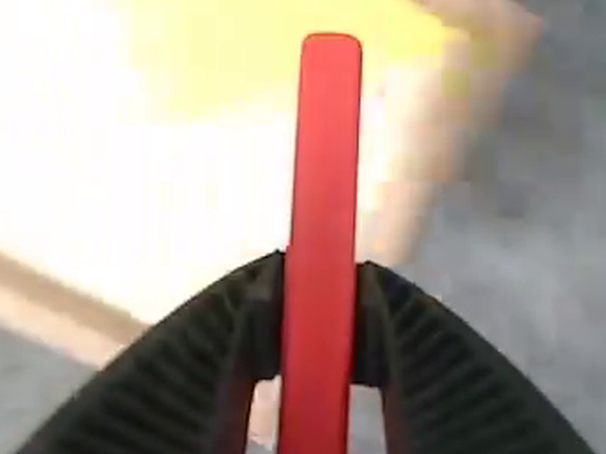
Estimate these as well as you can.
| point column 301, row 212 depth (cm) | 11.5 |
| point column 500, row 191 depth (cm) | 18.3 |
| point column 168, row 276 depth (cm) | 19.5 |
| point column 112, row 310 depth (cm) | 19.7 |
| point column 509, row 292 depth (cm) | 19.3 |
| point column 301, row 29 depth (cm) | 16.7 |
